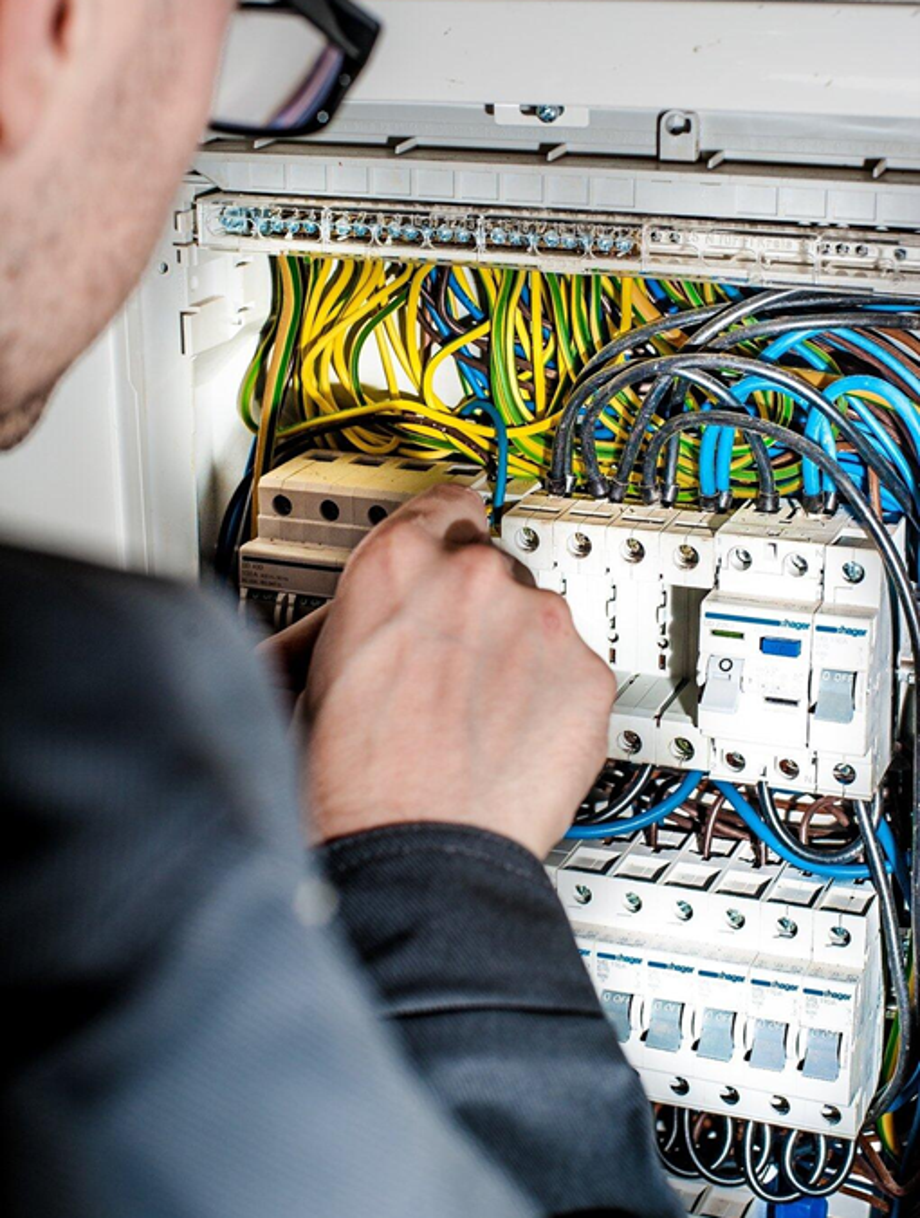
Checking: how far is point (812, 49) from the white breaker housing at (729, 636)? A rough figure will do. ~22cm
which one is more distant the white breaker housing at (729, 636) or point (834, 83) the white breaker housing at (729, 636)
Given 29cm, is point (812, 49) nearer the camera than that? no
